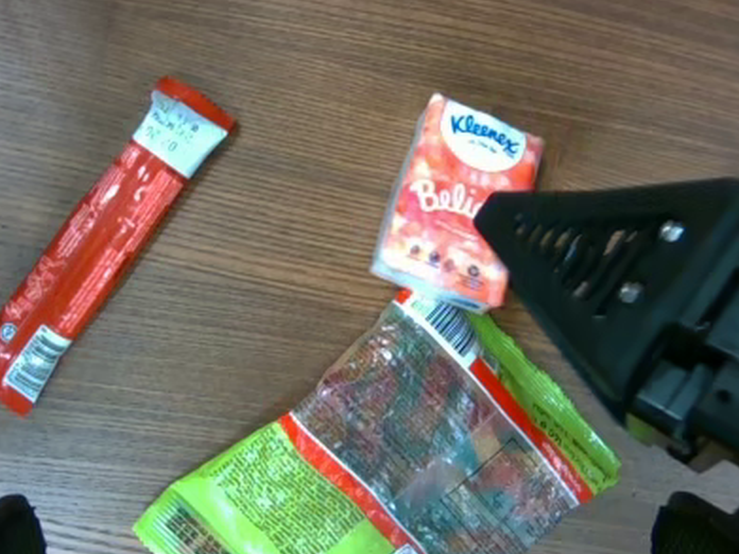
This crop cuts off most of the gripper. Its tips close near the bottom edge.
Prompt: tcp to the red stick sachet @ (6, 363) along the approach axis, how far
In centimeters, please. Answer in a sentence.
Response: I'd say 14.5 centimetres.

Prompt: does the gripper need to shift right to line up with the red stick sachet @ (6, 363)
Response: No.

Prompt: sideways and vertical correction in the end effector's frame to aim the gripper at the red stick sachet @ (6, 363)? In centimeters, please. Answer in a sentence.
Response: It's 14.2 centimetres left and 5.8 centimetres down.

